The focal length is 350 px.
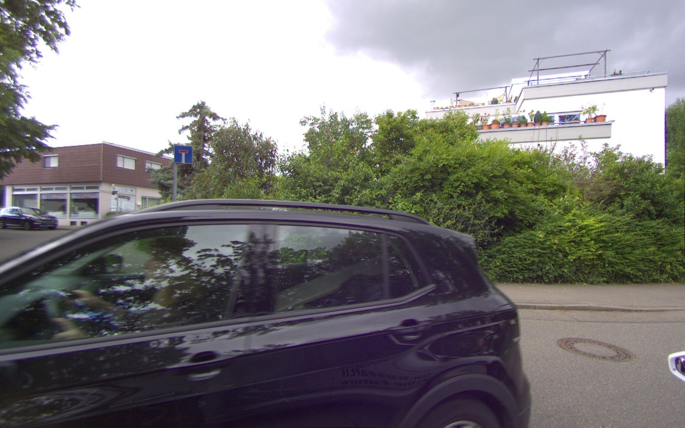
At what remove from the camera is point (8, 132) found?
73.9 feet

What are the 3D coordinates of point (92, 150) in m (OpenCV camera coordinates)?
(-21.85, -5.53, 30.45)

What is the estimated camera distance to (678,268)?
952 cm

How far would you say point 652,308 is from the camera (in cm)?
645

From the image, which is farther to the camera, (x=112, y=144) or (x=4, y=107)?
(x=112, y=144)

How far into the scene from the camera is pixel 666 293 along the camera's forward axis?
7.58 m

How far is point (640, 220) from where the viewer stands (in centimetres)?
906

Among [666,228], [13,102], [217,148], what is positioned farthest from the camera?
[13,102]

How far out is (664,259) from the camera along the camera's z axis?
925 centimetres

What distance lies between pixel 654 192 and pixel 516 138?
7139mm

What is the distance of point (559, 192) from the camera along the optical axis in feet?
31.4

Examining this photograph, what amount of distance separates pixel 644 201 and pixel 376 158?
7053 mm

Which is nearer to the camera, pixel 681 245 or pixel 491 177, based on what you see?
pixel 491 177

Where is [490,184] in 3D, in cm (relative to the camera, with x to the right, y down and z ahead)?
(348, -74, 843)

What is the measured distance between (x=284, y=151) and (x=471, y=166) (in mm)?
4732

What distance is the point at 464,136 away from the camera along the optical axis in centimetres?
867

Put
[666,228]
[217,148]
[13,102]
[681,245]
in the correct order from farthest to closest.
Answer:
[13,102] > [217,148] > [681,245] > [666,228]

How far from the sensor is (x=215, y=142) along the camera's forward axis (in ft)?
38.8

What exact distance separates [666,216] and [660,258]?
105 cm

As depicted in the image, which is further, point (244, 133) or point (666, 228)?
point (244, 133)

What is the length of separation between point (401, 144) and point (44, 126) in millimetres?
28008

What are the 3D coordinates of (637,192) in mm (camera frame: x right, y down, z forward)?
(7602, -597, 9125)

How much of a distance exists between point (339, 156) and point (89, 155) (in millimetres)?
30124
